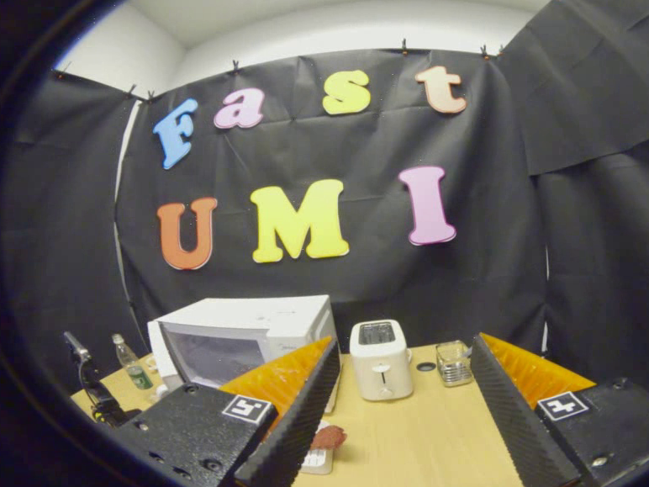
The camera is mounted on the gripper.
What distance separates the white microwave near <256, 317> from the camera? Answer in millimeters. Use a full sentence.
In camera coordinates, the white microwave near <256, 317> has a depth of 581 millimeters.
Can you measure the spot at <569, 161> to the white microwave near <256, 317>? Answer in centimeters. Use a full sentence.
The distance of the spot at <569, 161> from the white microwave near <256, 317> is about 103.1 centimeters.
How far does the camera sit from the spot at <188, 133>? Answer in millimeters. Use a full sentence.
The spot at <188, 133> lies at roughly 1013 millimeters from the camera.
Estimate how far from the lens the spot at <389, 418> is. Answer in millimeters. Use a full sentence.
The z-distance from the camera to the spot at <389, 418> is 440 millimeters.
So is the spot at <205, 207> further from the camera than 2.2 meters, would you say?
No
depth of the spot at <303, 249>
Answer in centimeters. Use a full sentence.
The estimated depth of the spot at <303, 249> from the camera is 94.1 centimeters.
